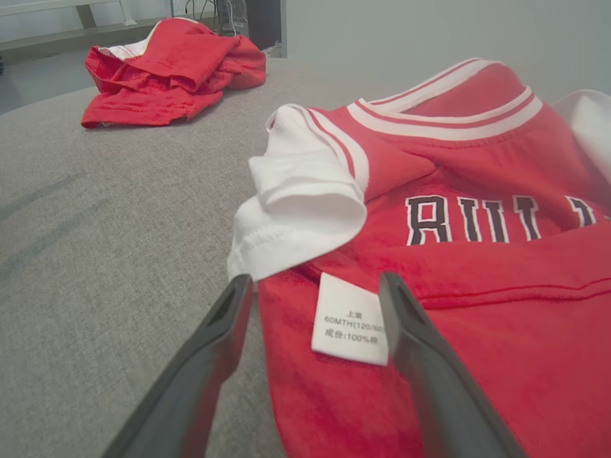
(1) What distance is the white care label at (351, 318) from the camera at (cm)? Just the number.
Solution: 10.0
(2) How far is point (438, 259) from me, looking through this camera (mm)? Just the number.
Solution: 129
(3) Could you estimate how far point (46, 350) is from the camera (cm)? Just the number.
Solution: 12.9
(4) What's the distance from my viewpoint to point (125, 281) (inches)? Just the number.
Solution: 5.9
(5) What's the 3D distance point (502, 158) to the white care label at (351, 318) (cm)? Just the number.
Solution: 14.7
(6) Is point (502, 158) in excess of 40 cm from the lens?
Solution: Nope
